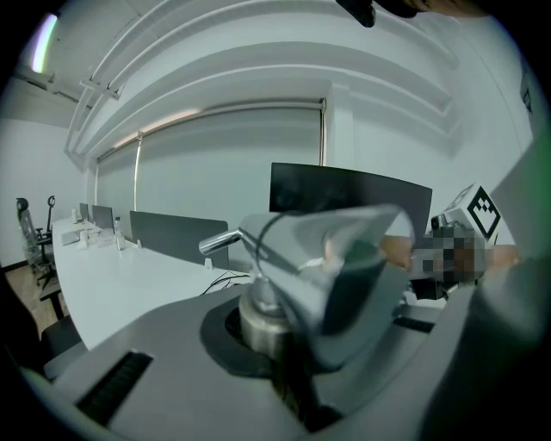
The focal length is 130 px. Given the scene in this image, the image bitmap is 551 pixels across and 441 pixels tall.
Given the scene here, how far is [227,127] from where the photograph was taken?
768 millimetres

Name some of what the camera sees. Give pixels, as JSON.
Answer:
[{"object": "metal cylinder", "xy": [258, 315]}]

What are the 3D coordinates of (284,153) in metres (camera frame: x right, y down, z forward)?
(0.052, -0.405, 0.751)

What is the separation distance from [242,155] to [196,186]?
1.326 ft

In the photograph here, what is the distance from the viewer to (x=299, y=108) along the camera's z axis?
2.302 feet

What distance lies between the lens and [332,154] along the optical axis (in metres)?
0.558

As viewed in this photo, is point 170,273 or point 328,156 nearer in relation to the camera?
point 170,273

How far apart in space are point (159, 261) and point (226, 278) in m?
0.422

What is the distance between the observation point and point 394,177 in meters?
0.508

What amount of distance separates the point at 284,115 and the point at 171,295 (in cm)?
111.3

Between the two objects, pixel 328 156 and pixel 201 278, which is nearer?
pixel 201 278

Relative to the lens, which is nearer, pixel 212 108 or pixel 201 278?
pixel 201 278

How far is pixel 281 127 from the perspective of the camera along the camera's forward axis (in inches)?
28.78

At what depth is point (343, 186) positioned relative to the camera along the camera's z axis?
1.100ft

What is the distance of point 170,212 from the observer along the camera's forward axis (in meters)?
0.910

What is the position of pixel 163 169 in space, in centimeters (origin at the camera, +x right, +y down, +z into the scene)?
(-97.1, -43.2, 87.1)

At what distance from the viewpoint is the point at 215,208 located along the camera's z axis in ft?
2.787

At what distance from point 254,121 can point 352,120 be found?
60.1cm
